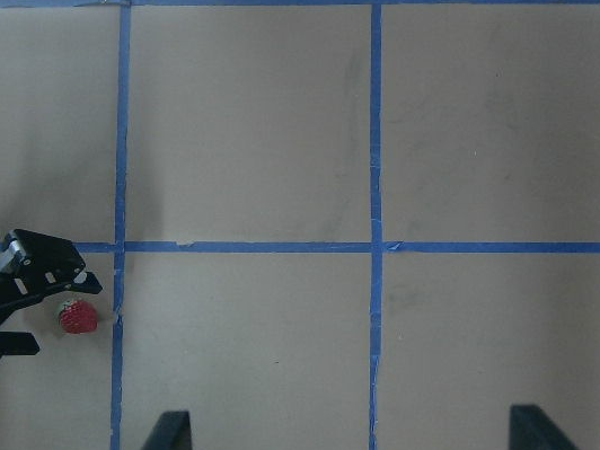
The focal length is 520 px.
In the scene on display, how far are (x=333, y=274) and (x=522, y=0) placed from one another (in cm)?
31.8

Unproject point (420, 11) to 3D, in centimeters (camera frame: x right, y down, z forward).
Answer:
(11.5, -20.3, 50.1)

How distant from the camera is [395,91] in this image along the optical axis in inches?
19.63

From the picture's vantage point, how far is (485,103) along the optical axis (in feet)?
1.626

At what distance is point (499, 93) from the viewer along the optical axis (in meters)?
0.496

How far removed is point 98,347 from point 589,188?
486 millimetres

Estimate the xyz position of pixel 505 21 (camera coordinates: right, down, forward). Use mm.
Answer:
(196, -193, 498)

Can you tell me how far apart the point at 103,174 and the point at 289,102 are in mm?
190

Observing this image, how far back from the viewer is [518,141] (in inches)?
19.43

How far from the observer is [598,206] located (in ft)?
1.605

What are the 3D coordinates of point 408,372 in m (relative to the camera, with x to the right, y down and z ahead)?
(0.102, 0.139, 0.489)

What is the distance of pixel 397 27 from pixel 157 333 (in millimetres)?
369

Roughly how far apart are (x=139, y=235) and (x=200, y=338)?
0.114 meters

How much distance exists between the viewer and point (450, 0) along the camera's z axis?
1.641ft

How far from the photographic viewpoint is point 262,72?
1.649ft

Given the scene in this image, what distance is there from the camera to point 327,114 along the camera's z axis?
50.0 cm

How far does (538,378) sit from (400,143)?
0.837 ft

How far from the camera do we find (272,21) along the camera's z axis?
50.4 cm
